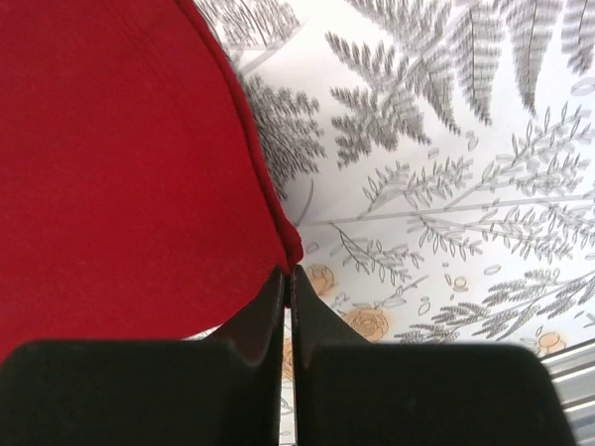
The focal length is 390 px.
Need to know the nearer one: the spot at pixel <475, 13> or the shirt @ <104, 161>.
the spot at pixel <475, 13>
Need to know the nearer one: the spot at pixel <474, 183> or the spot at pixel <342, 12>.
the spot at pixel <342, 12>
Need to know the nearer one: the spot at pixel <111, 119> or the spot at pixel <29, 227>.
the spot at pixel <111, 119>
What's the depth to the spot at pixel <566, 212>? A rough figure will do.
18 centimeters
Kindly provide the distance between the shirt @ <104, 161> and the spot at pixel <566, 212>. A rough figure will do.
22 centimeters
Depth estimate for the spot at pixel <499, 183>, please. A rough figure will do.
18 centimeters
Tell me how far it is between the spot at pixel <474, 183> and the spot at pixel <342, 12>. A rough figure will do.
9 centimeters
